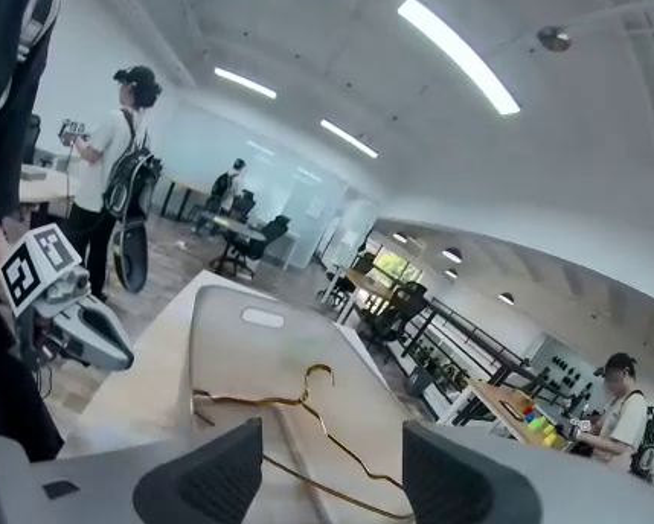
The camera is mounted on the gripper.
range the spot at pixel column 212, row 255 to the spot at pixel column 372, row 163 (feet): 14.3
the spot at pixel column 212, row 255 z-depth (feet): 12.6
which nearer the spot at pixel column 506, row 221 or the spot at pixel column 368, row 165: spot at pixel column 506, row 221
